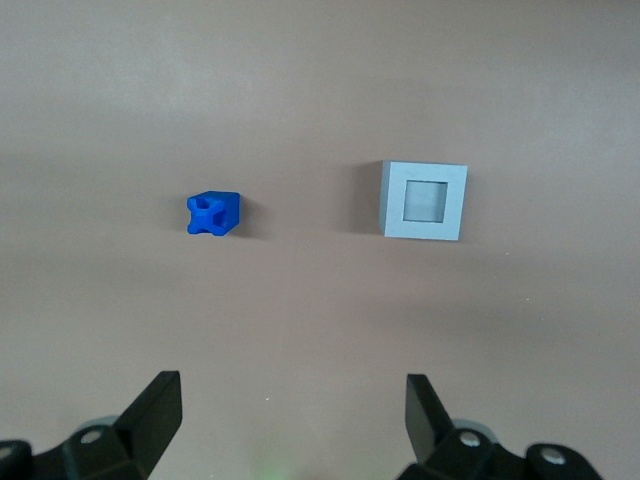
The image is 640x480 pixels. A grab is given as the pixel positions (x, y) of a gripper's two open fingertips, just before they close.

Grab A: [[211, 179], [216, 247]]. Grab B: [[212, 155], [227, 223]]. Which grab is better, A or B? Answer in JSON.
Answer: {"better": "A", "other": "finger_hits_object"}

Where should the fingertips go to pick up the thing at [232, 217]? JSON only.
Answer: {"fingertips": [[203, 187], [214, 240]]}

